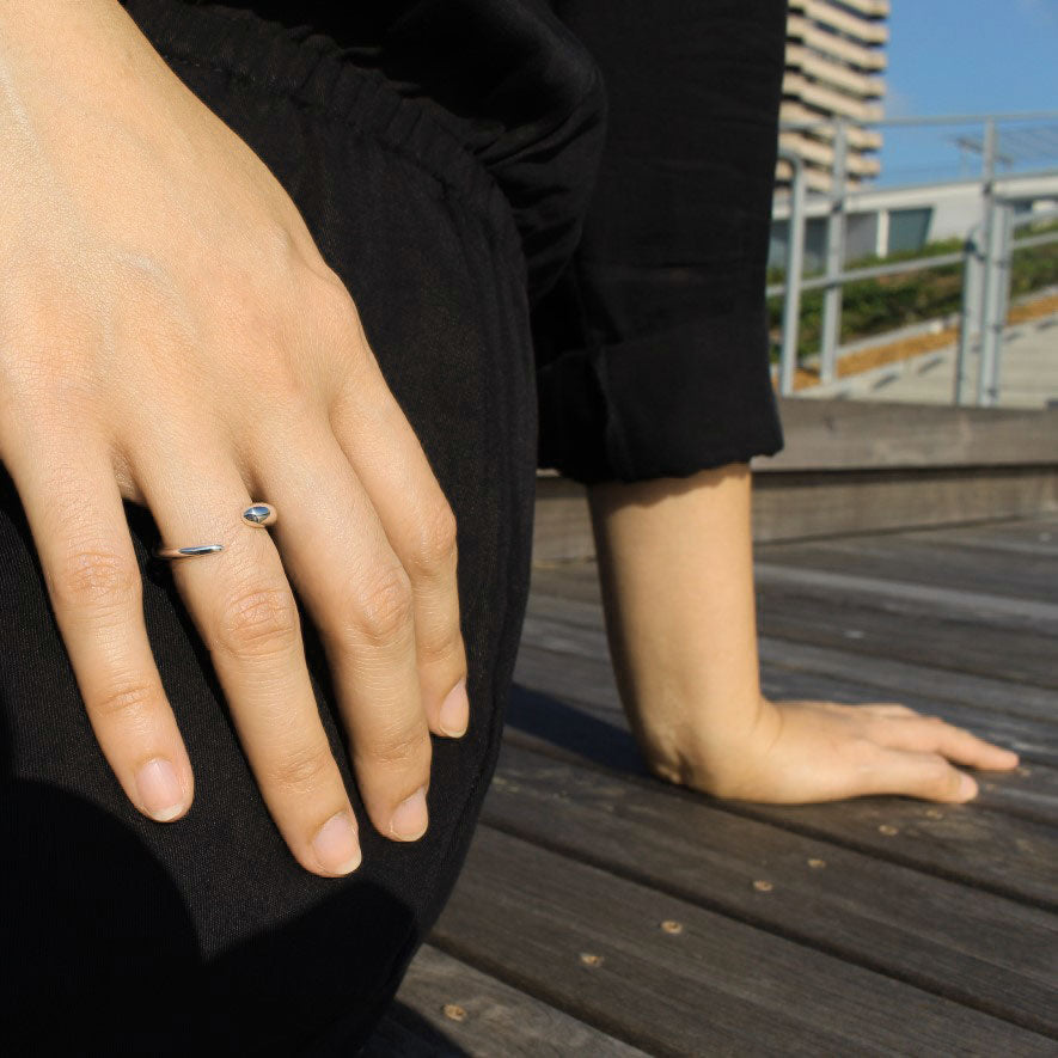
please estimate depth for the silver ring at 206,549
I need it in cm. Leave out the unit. 30.7
